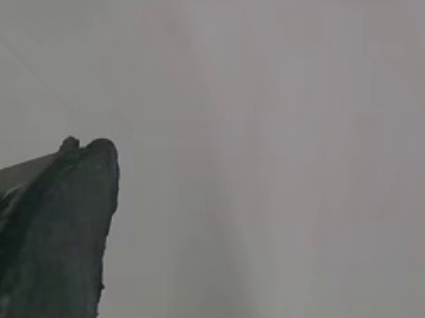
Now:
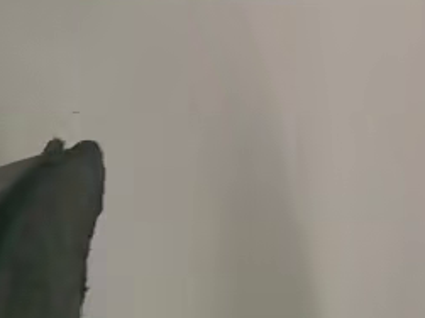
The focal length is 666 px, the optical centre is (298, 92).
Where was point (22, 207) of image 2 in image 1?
on the gripper
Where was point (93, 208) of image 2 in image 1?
on the gripper
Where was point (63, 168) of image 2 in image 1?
on the gripper
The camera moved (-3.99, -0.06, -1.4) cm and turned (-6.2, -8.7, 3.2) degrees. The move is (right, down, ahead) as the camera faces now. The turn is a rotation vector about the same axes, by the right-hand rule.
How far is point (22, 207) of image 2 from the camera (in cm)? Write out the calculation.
In image 1: it moves with the camera, so can't triangulate
Depth ≈ 7.0 cm
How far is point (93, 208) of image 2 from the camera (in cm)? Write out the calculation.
In image 1: it moves with the camera, so can't triangulate
Depth ≈ 9.8 cm
